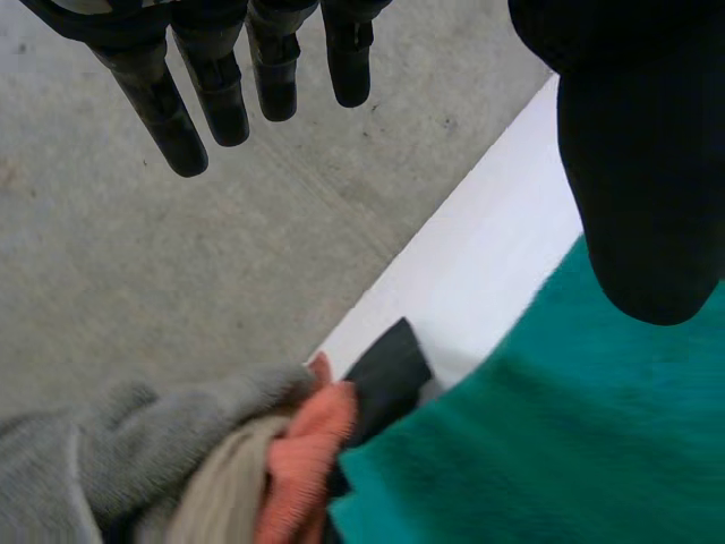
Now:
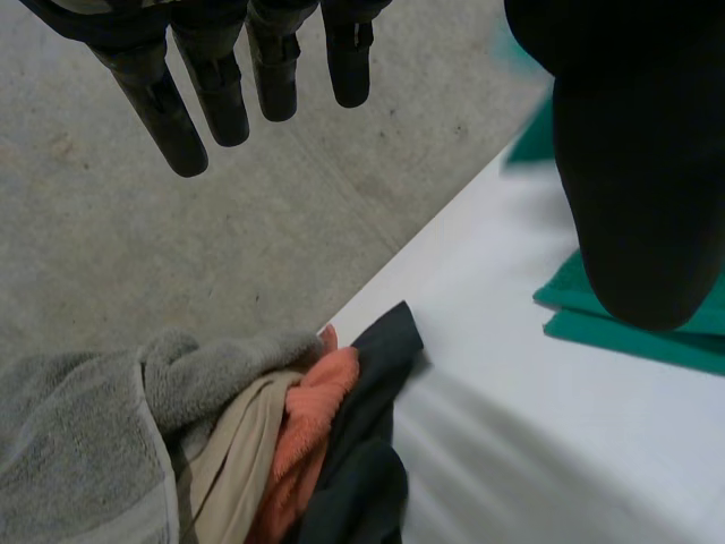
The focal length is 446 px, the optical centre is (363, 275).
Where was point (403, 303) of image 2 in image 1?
[403, 320]
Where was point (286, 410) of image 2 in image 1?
[268, 472]
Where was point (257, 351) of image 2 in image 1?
[230, 398]
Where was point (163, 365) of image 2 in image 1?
[103, 432]
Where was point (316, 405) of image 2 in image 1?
[306, 464]
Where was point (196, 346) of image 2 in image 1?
[154, 397]
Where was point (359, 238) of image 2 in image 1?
[349, 249]
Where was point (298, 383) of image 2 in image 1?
[282, 433]
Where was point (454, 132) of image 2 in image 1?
[443, 125]
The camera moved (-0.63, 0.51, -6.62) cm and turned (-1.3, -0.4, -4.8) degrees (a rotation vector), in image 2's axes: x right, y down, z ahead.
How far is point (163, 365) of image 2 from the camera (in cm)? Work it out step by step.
In image 1: (103, 432)
Lens distortion: small
Without the rotation = (103, 432) rotated by (1.3, 0.4, 4.8) degrees = (97, 398)
Parallax in x = 97 - 163 = -66 px
Pixels from centre = 97 - 363 = -266 px
Depth = (focal length * move right - pixels from centre * move ahead) / parallax = (446 * (-0.63) - (-266) * (-6.62)) / (-66) = (-280.98 - 1760.92) / (-66) = -2041.9 / (-66) = 30.9 cm
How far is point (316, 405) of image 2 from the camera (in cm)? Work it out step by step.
In image 1: (306, 464)
Lens distortion: small
Without the rotation = (306, 464) rotated by (1.3, 0.4, 4.8) degrees = (295, 447)
Parallax in y = 447 - 405 = 42 px
Pixels from centre = 447 - 275 = 172 px
Depth = (focal length * move down - pixels from centre * move ahead) / parallax = (446 * 0.51 - 172 * (-6.62)) / 42 = (227.46 - (-1138.64)) / 42 = 1366.1 / 42 = 32.5 cm
